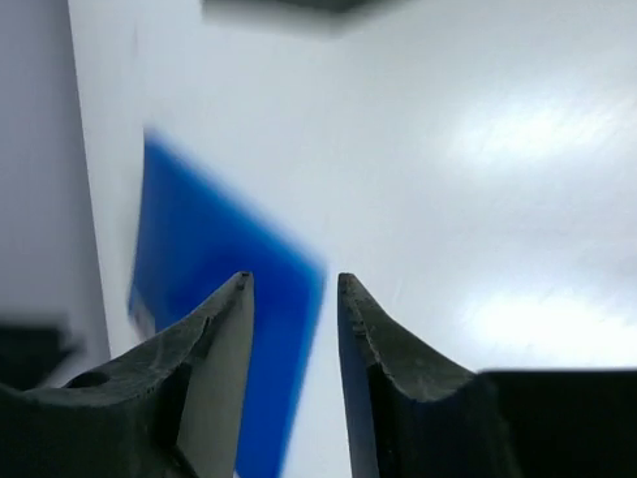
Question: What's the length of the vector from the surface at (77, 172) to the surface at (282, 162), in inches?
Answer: 22.3

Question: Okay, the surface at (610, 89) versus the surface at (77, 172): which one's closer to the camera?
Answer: surface at (610, 89)

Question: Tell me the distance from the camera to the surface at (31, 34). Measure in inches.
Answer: 29.3

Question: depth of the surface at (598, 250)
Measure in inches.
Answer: 7.9

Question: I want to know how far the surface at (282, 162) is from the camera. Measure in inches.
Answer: 14.0

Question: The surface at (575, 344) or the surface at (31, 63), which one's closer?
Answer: surface at (575, 344)

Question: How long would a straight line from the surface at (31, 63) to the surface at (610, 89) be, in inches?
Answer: 31.6

